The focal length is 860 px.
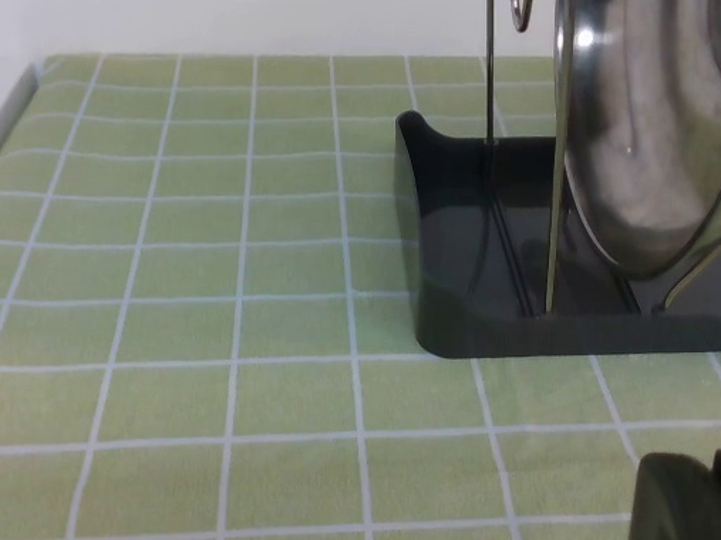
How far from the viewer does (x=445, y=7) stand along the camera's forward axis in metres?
0.628

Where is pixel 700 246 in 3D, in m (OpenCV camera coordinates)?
(0.123, -0.008, 0.313)

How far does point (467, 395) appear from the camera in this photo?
0.364m

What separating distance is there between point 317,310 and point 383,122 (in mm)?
201

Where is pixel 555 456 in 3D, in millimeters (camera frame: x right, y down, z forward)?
(77, 74, 337)

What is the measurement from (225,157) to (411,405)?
236mm

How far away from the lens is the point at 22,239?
454 mm

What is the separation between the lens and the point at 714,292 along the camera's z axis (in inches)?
16.80

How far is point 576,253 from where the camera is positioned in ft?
1.472

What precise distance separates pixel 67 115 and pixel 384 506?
37.1 centimetres

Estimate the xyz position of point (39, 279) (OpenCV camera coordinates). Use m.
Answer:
(-0.158, 0.005, 0.425)

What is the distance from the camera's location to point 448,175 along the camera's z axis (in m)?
0.504

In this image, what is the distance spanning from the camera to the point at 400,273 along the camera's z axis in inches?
17.07

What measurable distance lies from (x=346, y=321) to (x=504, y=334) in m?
0.075

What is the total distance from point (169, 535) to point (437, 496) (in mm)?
98

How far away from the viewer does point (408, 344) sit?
0.389 metres

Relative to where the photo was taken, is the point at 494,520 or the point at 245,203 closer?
the point at 494,520

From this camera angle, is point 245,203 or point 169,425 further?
point 245,203

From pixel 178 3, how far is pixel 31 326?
31.3 centimetres

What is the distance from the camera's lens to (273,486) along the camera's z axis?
0.323m

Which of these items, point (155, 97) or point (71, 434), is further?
point (155, 97)
